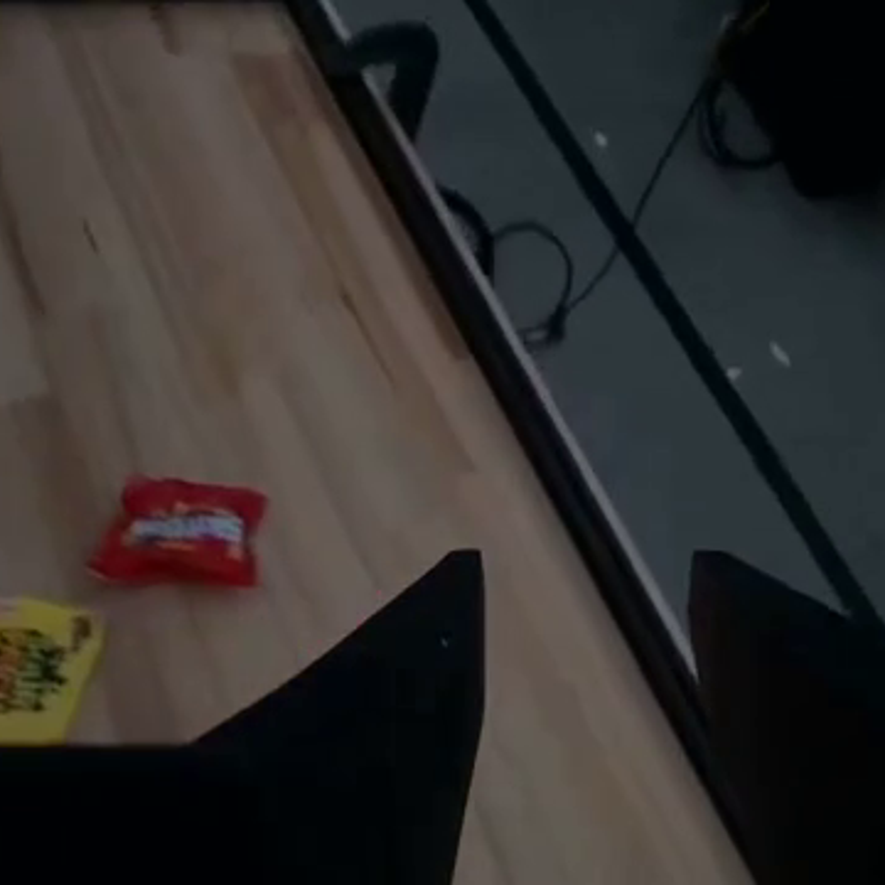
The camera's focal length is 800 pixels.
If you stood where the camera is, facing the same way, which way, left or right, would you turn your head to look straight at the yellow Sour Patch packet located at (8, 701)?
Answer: left
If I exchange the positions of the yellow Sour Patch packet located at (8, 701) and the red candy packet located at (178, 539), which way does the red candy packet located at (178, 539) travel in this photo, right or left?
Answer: left
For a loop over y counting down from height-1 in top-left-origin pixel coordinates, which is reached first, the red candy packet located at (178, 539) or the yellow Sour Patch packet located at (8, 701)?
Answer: the yellow Sour Patch packet
